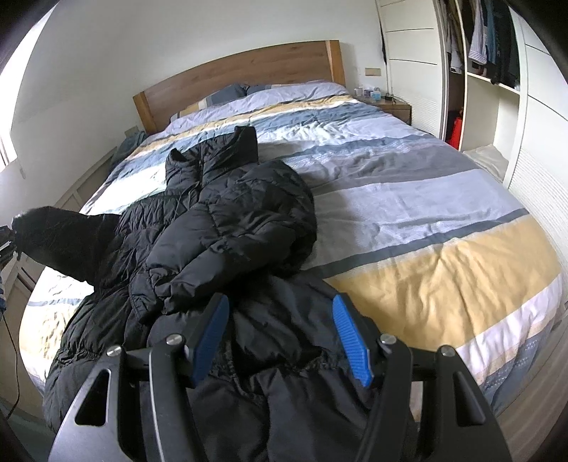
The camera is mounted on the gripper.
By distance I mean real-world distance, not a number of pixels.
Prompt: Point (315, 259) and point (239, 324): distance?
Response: 16.1 centimeters

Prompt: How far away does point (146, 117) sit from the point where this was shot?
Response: 145.4 centimeters

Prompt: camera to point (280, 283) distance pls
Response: 25.5 centimeters

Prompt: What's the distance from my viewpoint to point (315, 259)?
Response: 33.6 centimeters

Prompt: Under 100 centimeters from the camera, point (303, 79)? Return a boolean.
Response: False

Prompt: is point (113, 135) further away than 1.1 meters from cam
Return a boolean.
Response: True

